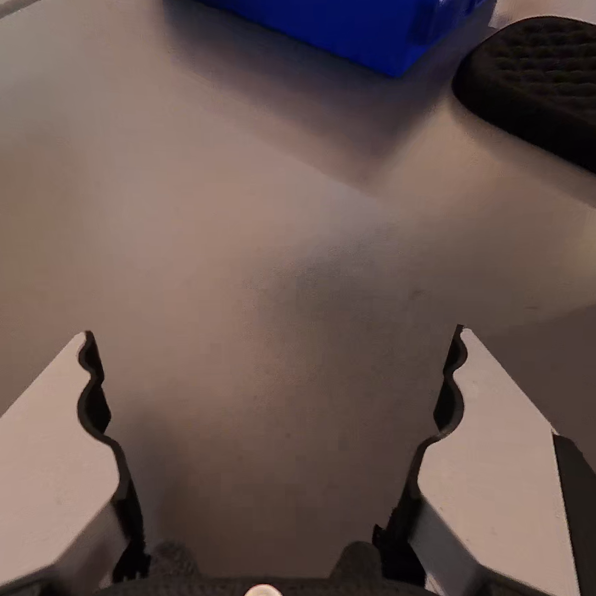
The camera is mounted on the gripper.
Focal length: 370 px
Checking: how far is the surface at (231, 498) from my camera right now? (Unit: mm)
138 millimetres
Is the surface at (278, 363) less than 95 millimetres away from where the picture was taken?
Nope
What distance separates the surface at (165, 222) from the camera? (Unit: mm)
224 millimetres
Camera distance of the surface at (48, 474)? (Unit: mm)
66 millimetres
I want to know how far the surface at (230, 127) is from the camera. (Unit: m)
0.277 metres
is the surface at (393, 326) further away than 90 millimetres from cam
Yep
